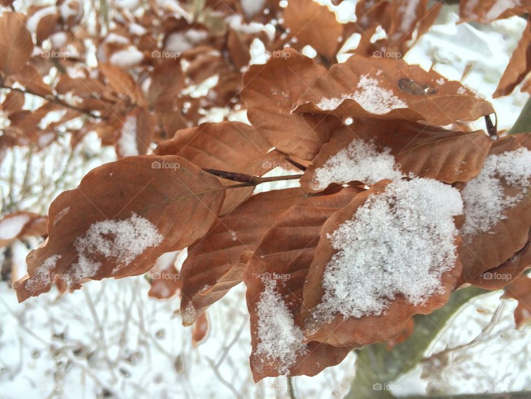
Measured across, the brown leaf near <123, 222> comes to 0.032 m.
